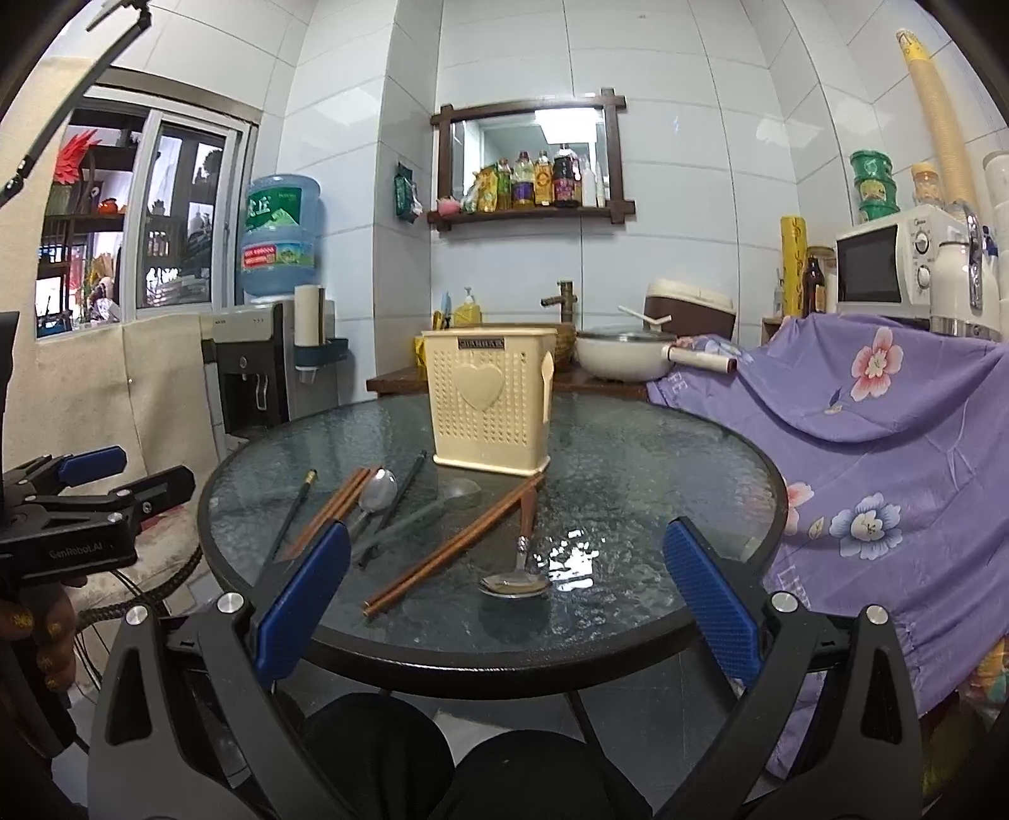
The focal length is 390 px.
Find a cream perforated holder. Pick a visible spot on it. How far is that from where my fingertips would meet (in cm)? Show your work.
Where the fingertips would meet: at (508, 513), depth ≈ 12.9 cm
Cream perforated holder: at (489, 380), depth ≈ 40.8 cm
Ahead = object depth - fingertip depth = 40.8 - 12.9 = 27.9 cm
Right of the fingertips ≈ -1.8 cm
Down from the fingertips ≈ -6.5 cm
Straight-line distance = √(ahead² + right² + down²) = √(27.9² + (-1.8)² + (-6.5)²) = 28.7 cm
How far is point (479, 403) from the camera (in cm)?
42.0
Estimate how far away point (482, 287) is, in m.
1.429
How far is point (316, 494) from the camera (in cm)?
36.7
